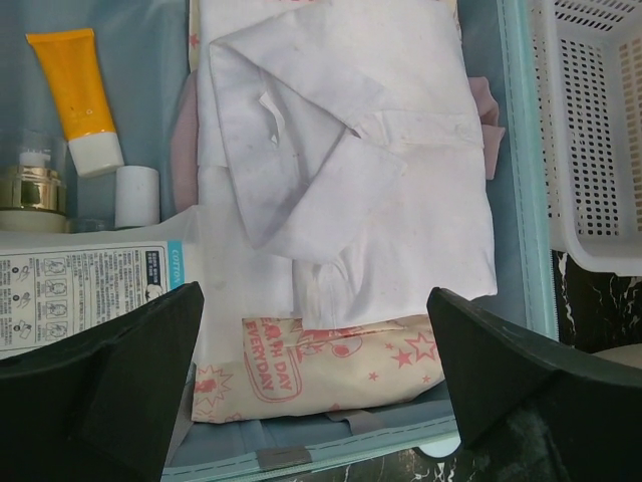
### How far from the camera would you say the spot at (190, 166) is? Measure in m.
~0.280 meters

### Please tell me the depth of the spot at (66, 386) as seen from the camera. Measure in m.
~0.068 meters

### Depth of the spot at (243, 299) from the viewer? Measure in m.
~0.283 meters

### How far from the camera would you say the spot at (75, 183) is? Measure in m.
~0.295 meters

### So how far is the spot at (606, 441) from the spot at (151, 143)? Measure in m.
~0.326 meters

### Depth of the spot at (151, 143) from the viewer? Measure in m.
~0.309 meters

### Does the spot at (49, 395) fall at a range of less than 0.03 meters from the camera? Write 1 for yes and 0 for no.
0

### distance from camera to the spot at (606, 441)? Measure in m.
~0.060 meters

